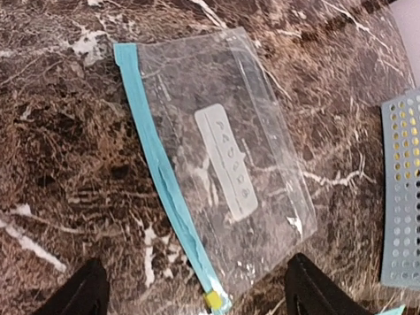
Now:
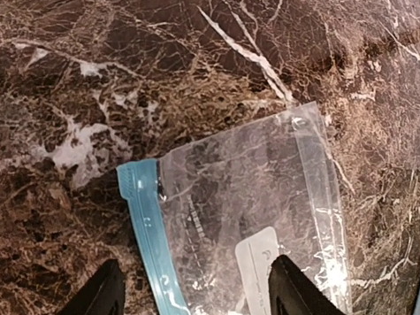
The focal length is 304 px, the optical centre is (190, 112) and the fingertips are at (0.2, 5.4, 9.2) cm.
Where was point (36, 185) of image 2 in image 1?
[63, 62]
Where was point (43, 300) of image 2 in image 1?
[63, 140]
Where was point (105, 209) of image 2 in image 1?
[105, 78]
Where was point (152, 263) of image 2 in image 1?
[138, 113]
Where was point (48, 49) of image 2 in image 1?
out of view
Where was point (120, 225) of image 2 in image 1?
[115, 89]
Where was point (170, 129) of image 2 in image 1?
[143, 36]
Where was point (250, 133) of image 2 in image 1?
[197, 43]
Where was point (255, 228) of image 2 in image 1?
[208, 104]
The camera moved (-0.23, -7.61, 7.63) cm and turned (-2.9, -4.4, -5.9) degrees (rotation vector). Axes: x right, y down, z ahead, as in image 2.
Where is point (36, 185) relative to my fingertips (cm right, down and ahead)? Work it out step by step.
In image 1: (63, 62)
Lens distortion: too large to triangulate
Depth ≈ 10.6 cm
Right of the camera ≈ -6.0 cm
Down from the camera ≈ 2.9 cm
Offset = (right, down, depth) - fingertips = (-6.0, 2.9, 10.6) - (0.2, 5.4, 9.2) = (-6.2, -2.5, 1.4) cm
Is that point where the fingertips would close? no
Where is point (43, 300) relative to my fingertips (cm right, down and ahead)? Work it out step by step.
In image 1: (63, 140)
Lens distortion: too large to triangulate
Depth ≈ 9.8 cm
Right of the camera ≈ -6.0 cm
Down from the camera ≈ 7.7 cm
Offset = (right, down, depth) - fingertips = (-6.0, 7.7, 9.8) - (0.2, 5.4, 9.2) = (-6.2, 2.3, 0.6) cm
Is that point where the fingertips would close? no
